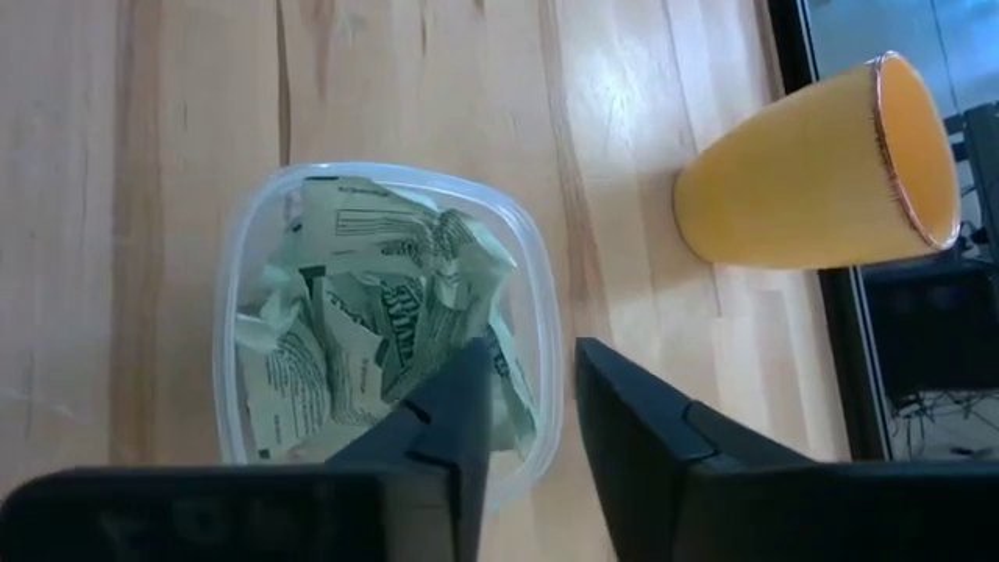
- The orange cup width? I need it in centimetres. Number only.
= 8.0
